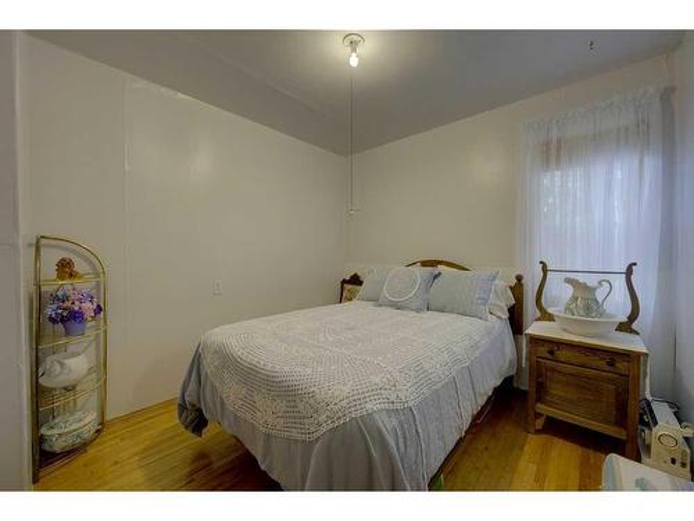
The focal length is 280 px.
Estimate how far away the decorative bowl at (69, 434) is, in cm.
155.7
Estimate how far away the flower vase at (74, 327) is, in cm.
155.6
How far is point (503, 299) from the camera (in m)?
2.131
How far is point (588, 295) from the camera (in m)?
1.744
